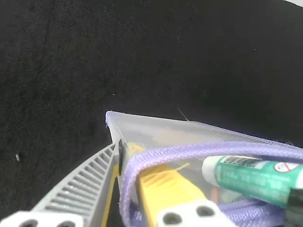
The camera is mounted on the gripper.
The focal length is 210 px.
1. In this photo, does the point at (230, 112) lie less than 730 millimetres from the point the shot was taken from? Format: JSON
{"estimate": true}
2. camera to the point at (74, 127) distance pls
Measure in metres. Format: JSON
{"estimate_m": 0.301}
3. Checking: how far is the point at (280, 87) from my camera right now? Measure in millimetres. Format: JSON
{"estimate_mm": 350}
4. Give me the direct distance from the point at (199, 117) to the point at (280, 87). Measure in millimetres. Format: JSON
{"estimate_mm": 149}
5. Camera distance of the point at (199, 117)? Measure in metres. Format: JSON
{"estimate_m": 0.325}
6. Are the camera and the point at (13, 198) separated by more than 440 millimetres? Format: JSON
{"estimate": false}
